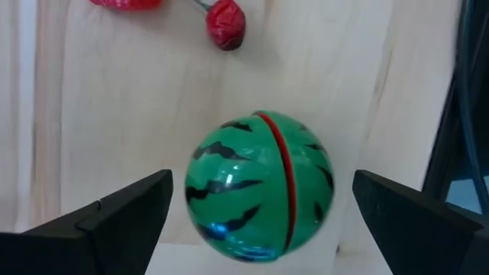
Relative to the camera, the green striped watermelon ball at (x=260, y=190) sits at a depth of 8.0 centimeters.
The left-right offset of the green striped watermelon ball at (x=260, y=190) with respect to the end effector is 0.6 centimeters to the left.
